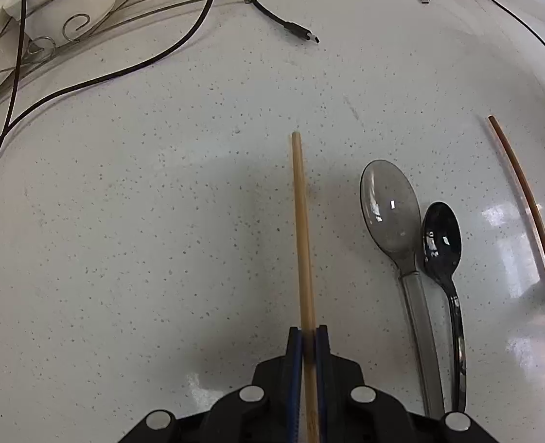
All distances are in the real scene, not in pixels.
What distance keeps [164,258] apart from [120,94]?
12.1 centimetres

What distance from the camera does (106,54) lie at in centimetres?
18.5

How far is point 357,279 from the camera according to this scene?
0.14 m

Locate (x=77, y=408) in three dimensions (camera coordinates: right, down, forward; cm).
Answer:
(-11.8, 9.9, 11.9)

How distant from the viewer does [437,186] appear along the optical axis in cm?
15.9

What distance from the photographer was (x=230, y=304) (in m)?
0.14

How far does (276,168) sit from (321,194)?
2.7 centimetres

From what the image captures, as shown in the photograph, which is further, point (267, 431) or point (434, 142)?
point (434, 142)

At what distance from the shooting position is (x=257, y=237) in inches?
5.83

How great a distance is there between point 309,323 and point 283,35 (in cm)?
19.4

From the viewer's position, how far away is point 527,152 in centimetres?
17.4

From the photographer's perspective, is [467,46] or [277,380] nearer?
[277,380]

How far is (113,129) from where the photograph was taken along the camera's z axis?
16.5 centimetres

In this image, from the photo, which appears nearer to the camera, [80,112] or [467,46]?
[80,112]

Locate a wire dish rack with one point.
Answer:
(180,9)

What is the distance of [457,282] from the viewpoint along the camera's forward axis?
0.14 meters

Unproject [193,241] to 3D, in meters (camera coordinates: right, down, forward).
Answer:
(-0.040, 0.009, 0.147)

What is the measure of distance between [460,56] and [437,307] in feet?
0.72

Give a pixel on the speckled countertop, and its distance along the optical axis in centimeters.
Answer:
(121,230), 14.8 centimeters

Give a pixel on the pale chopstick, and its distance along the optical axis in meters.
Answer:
(300, 211), 0.143 meters
